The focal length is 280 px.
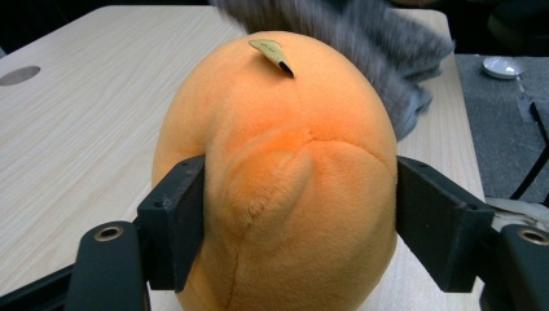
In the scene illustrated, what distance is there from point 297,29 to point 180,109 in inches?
3.07

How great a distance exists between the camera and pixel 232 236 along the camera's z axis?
73mm

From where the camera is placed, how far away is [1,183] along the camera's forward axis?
229 millimetres

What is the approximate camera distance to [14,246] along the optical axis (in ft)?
0.613

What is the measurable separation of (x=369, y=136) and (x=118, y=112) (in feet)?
0.920

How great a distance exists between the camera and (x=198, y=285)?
0.271ft

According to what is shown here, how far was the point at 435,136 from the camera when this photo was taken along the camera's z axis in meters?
0.219

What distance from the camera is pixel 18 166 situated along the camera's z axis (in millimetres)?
242

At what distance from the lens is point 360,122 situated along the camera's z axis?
0.076 m

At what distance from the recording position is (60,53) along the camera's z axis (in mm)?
402

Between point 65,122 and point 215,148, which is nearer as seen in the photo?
point 215,148

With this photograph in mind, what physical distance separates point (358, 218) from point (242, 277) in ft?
0.112

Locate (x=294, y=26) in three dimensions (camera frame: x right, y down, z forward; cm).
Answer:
(1.0, -6.4, 13.9)

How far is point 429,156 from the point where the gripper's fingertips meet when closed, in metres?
0.140

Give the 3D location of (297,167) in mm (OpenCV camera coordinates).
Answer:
(5, 3, 68)

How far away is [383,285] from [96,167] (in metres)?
0.229

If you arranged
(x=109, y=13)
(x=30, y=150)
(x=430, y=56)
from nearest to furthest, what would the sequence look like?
1. (x=430, y=56)
2. (x=30, y=150)
3. (x=109, y=13)

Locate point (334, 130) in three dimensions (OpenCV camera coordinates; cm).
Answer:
(1.6, -0.7, 7.3)

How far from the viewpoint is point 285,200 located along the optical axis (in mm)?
68

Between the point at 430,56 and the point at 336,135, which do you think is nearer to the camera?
the point at 336,135

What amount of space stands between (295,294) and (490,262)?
4.6 centimetres

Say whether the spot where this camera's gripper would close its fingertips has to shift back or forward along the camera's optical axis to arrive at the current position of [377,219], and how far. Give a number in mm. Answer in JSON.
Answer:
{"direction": "back", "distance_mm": 37}

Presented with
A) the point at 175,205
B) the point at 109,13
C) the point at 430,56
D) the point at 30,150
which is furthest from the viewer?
the point at 109,13

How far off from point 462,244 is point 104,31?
21.18 inches

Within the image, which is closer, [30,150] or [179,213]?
[179,213]

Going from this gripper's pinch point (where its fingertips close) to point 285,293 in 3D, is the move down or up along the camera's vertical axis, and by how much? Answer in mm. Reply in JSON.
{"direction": "down", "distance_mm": 29}

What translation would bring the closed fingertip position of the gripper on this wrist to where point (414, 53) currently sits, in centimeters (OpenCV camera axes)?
(7.2, -6.7, 4.9)
